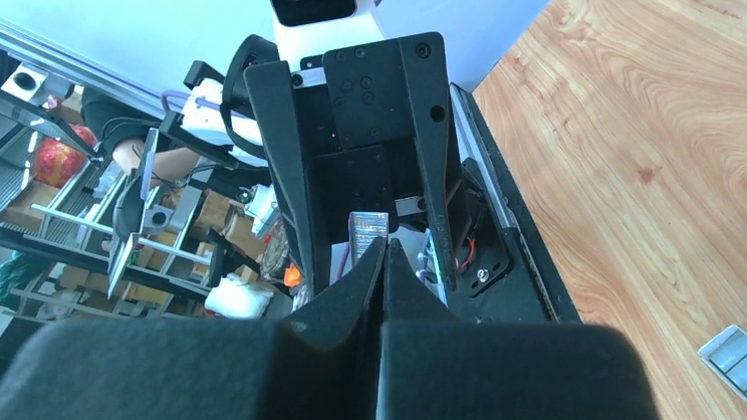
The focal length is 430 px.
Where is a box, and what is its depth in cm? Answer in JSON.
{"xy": [19, 216], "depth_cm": 350.0}
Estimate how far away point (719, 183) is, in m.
0.321
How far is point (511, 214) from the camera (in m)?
0.500
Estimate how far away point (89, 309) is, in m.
3.837
